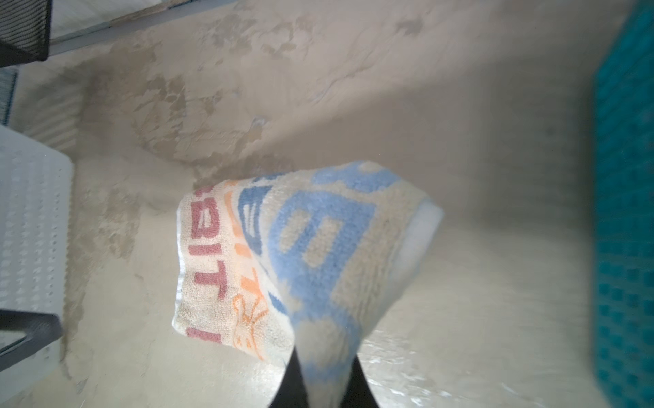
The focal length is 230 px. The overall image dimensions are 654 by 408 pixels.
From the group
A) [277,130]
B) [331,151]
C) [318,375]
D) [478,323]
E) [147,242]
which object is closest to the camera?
[318,375]

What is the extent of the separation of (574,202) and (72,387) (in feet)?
1.840

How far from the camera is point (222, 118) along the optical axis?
0.854ft

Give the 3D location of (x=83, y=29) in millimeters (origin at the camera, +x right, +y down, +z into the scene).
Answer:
(-412, -277, 395)

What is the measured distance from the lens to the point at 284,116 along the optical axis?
0.233 meters

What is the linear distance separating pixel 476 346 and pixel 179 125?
0.358 meters

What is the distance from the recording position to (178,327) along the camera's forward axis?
227 millimetres

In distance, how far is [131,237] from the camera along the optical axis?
0.955 ft

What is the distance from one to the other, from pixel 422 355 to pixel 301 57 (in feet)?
0.882

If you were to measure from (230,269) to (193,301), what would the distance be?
0.062 m

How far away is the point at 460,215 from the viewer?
17.1 cm

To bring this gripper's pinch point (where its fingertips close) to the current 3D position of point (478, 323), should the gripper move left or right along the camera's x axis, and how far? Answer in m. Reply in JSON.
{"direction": "right", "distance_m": 0.109}

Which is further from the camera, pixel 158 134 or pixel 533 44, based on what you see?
pixel 158 134

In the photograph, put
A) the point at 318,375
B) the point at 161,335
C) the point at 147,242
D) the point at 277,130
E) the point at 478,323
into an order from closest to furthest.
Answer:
the point at 318,375, the point at 478,323, the point at 277,130, the point at 161,335, the point at 147,242

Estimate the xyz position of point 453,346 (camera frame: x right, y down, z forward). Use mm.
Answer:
(93, 97, 163)

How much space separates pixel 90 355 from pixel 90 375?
22 millimetres

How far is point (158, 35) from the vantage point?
0.318 metres

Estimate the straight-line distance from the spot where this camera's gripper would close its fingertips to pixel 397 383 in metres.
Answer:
0.125

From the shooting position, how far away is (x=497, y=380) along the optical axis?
15.3 cm

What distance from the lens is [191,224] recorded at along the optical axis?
22.1cm

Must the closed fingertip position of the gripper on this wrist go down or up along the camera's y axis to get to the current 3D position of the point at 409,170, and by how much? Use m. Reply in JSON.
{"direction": "up", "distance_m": 0.073}

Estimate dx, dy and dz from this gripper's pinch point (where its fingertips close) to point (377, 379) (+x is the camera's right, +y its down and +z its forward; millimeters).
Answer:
(43, 79, 83)

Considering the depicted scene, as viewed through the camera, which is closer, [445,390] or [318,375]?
[318,375]

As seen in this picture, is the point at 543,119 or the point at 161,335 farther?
the point at 161,335

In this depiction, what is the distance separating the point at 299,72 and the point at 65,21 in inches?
18.79

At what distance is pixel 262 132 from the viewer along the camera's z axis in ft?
0.786

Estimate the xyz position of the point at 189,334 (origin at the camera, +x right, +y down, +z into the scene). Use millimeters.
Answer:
(-129, 120, 221)
